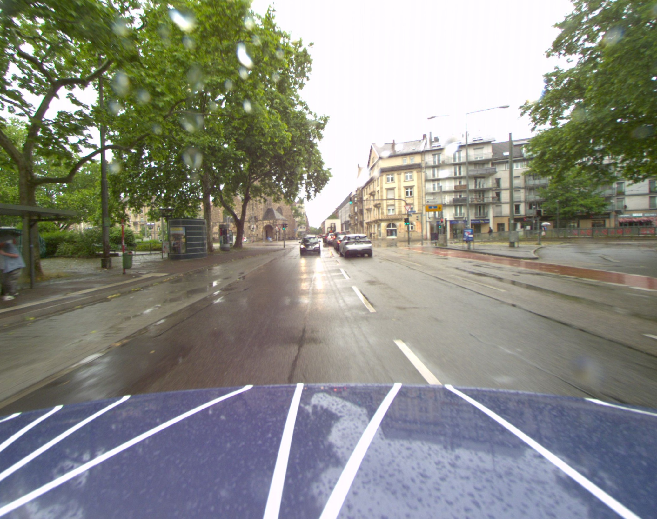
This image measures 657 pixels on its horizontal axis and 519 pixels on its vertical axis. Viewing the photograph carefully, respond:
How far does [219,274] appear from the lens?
13865 millimetres

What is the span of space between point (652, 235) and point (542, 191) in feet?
78.1

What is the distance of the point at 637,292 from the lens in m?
8.20

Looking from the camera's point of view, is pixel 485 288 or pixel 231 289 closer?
pixel 485 288

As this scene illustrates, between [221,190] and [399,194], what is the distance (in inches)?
1660

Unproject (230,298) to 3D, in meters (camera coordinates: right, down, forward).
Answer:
(-2.98, 1.17, 8.44)

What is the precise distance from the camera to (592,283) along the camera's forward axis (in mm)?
9495

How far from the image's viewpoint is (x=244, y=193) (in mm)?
39556

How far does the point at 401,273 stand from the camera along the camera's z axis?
11.9 metres

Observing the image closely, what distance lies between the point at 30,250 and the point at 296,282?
8.67m

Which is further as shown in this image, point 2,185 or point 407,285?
point 2,185

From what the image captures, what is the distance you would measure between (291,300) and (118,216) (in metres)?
23.5

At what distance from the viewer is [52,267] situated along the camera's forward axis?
15.7m

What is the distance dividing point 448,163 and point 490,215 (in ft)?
44.3

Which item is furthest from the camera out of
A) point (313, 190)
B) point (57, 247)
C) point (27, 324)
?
point (313, 190)

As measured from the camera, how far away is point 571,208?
51.1 metres

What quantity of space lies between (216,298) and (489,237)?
40.2 meters

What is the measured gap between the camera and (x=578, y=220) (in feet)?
189

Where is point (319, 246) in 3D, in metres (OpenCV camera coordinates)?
(-0.94, -1.18, 25.19)

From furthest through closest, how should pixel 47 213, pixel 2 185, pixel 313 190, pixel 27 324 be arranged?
1. pixel 2 185
2. pixel 313 190
3. pixel 47 213
4. pixel 27 324

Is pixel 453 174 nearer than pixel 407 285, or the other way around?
pixel 407 285

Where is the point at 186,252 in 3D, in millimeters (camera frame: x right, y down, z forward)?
(-9287, -427, 17876)

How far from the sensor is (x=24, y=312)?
632 centimetres
